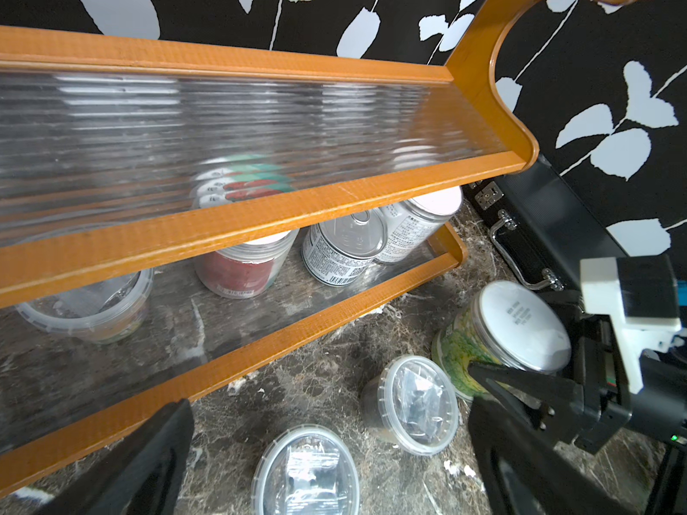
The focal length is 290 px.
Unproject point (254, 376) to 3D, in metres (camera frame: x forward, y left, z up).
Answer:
(0.259, 0.081, -0.100)

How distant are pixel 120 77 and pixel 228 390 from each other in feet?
0.736

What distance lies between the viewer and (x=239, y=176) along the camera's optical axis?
0.159 meters

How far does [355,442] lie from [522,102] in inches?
27.34

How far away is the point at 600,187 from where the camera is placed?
22.00 inches

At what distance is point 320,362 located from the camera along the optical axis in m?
0.288

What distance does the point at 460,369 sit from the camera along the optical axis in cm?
30.1

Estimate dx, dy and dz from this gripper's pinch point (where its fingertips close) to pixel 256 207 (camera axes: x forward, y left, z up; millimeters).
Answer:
(55, 42, 73)

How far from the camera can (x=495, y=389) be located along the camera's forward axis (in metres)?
0.255

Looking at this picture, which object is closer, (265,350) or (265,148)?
(265,148)

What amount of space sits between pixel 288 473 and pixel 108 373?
0.511 ft

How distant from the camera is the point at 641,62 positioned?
48.3cm

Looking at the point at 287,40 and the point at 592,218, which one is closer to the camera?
the point at 287,40

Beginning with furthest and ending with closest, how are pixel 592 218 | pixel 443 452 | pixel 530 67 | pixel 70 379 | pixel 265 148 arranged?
1. pixel 530 67
2. pixel 592 218
3. pixel 443 452
4. pixel 70 379
5. pixel 265 148

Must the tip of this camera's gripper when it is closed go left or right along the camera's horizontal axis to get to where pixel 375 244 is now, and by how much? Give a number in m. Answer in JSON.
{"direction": "right", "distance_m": 0.034}

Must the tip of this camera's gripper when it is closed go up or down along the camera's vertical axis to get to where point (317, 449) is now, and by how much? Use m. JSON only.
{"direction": "down", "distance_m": 0.074}

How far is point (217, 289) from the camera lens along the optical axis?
0.834 ft

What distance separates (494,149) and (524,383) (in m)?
0.201

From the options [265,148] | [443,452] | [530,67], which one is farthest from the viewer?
[530,67]

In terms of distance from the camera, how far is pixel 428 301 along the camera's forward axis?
37.9 centimetres

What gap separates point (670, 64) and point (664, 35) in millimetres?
43

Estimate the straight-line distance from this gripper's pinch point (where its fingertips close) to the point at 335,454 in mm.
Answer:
131

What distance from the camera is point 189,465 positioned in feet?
0.702

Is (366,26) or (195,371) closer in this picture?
(195,371)

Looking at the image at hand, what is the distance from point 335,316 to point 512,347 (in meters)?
0.157

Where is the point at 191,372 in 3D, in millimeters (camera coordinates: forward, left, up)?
(223, 119, -84)

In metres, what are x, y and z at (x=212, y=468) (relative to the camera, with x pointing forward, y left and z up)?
(0.219, 0.100, -0.150)
